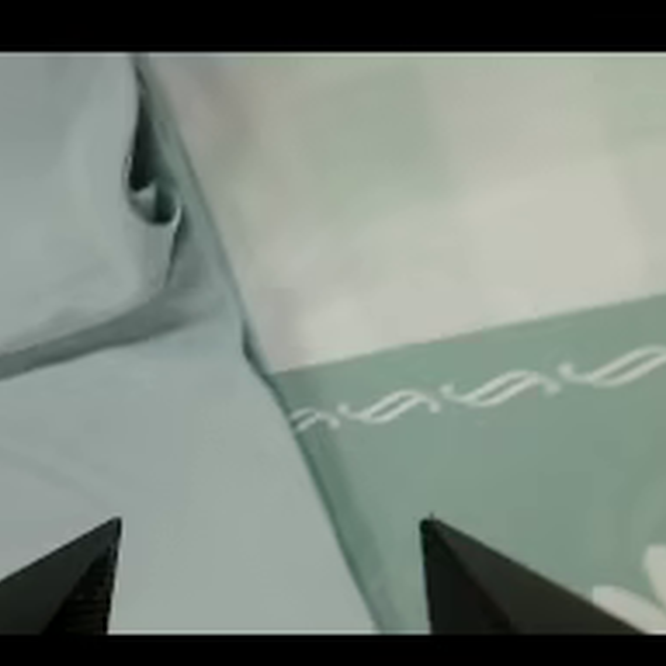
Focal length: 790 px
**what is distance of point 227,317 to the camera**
12 in.

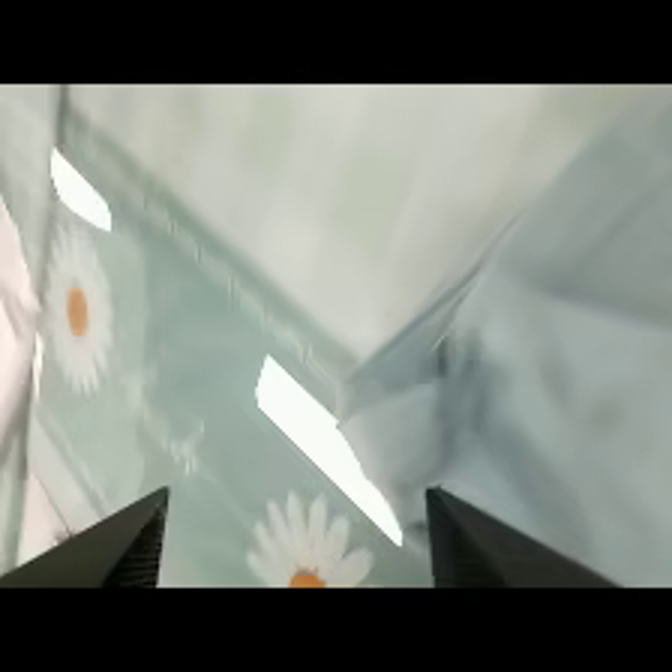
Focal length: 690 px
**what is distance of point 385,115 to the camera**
12 in.

